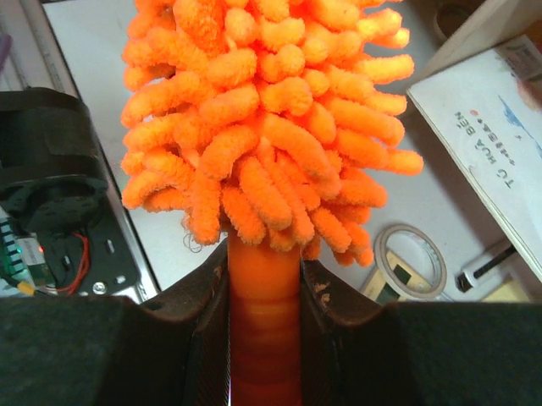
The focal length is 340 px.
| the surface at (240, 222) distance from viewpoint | 0.087 metres |
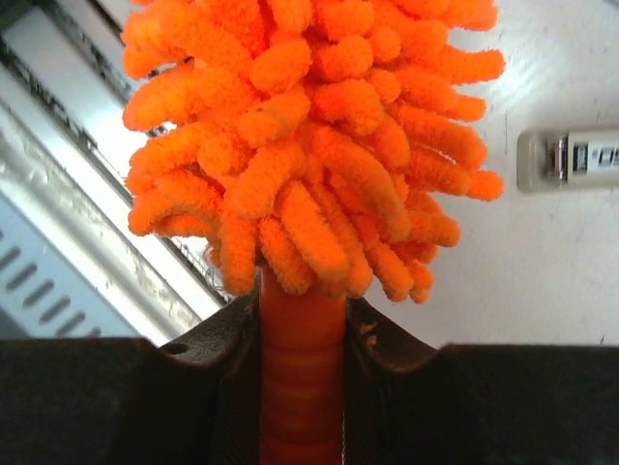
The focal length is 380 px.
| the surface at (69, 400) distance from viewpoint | 0.032 metres |
